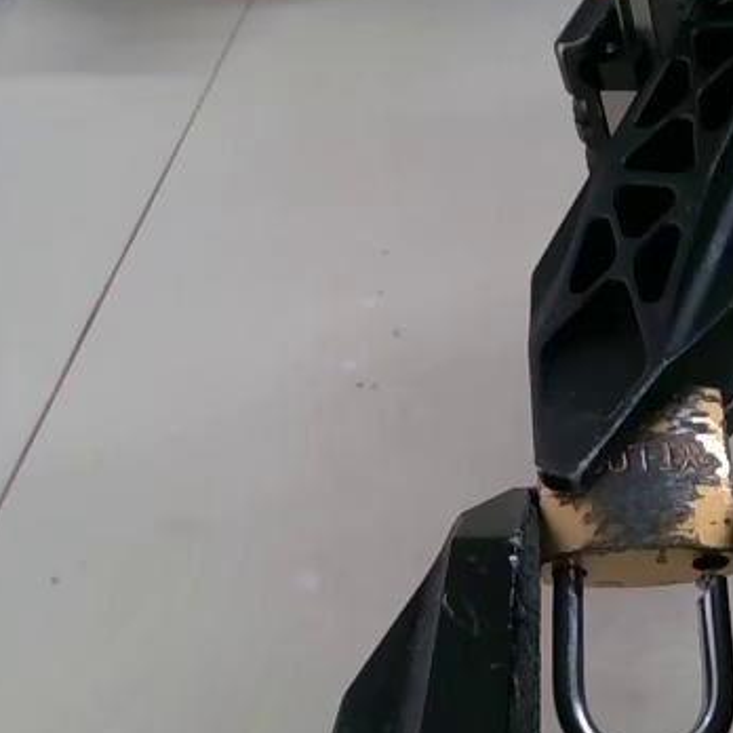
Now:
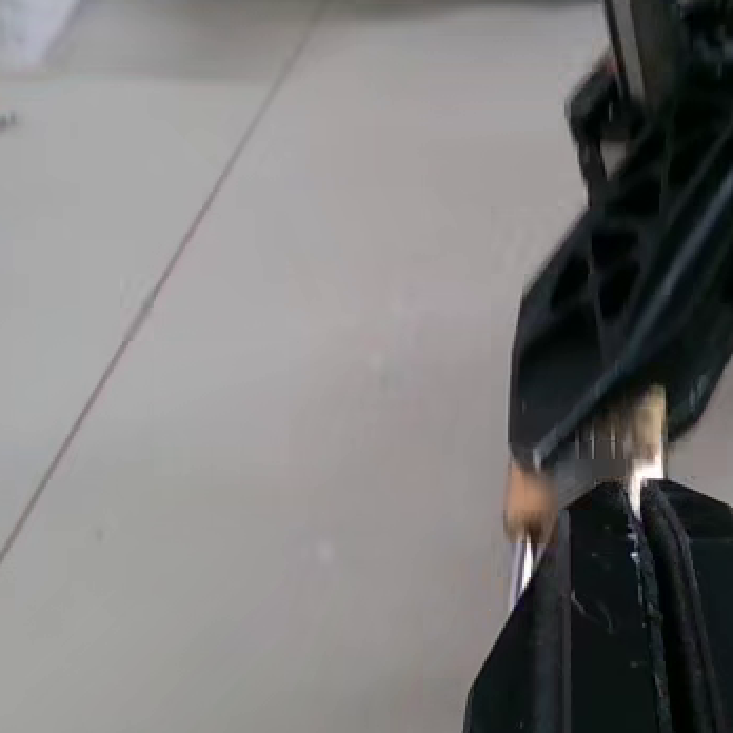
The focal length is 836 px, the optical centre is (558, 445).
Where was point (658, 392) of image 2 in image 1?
[711, 381]
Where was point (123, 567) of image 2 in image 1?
[84, 616]
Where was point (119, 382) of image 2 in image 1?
[64, 407]
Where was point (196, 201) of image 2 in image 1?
[136, 201]
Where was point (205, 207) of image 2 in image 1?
[146, 207]
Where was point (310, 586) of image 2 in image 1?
[298, 619]
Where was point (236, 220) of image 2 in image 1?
[182, 218]
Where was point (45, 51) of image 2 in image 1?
out of view
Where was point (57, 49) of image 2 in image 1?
out of view
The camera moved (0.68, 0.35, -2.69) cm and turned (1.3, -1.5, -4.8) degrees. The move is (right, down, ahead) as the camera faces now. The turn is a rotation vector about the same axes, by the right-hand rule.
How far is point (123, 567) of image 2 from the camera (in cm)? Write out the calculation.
In image 1: (84, 616)
Lens distortion: small
Without the rotation = (84, 616) rotated by (-1.3, 1.5, 4.8) degrees = (97, 594)
Disparity in y = 594 - 567 = 27 px
Pixels from centre = 594 - 445 = 149 px
Depth = (focal length × move down - pixels from centre × move ahead) / disparity = (836 × 0.35 - 149 × (-2.69)) / 27 = (292.6 - (-400.81)) / 27 = 693.41 / 27 = 25.7 cm
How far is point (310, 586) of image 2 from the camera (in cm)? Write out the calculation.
In image 1: (298, 619)
Lens distortion: small
Without the rotation = (298, 619) rotated by (-1.3, 1.5, 4.8) degrees = (306, 616)
Disparity in y = 616 - 586 = 30 px
Pixels from centre = 616 - 445 = 171 px
Depth = (focal length × move down - pixels from centre × move ahead) / disparity = (836 × 0.35 - 171 × (-2.69)) / 30 = (292.6 - (-459.99)) / 30 = 752.59 / 30 = 25.1 cm
